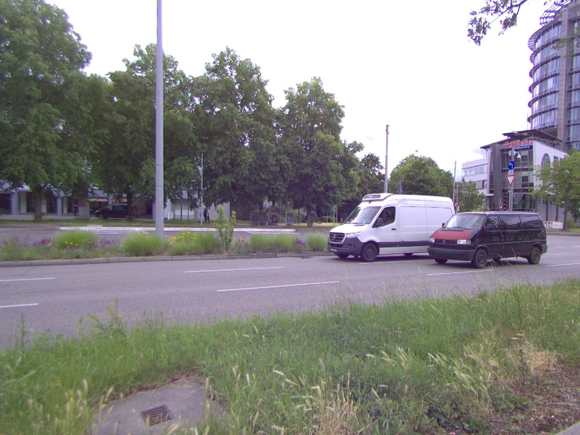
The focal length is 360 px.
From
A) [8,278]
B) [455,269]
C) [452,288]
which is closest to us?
[452,288]

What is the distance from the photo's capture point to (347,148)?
3577 centimetres

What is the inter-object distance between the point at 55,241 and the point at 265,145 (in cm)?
2105

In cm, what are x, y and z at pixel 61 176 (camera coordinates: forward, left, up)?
(2562, 1551, 271)

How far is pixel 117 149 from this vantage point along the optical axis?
30.3 metres

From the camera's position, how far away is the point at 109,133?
29.3 m

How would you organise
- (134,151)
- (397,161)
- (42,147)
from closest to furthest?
(42,147), (134,151), (397,161)

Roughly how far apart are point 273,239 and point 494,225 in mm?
8468

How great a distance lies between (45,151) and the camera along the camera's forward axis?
2577 cm

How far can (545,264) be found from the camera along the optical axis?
1238cm

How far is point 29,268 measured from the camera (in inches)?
391

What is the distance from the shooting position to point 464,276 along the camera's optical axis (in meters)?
9.32

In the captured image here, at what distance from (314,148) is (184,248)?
20435 millimetres

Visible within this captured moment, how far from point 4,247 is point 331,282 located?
1038cm

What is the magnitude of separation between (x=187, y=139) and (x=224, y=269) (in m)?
26.4

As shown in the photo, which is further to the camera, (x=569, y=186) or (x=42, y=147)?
(x=569, y=186)

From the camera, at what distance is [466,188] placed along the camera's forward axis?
5565cm

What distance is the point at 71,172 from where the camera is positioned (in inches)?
1041

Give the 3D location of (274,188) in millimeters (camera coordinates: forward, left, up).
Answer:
(34635, 1427, 2596)

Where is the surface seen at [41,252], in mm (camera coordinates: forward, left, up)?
(12093, 7936, -1083)

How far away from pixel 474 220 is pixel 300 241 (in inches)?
284

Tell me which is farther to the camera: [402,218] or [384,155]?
[384,155]

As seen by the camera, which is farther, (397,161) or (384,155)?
(397,161)
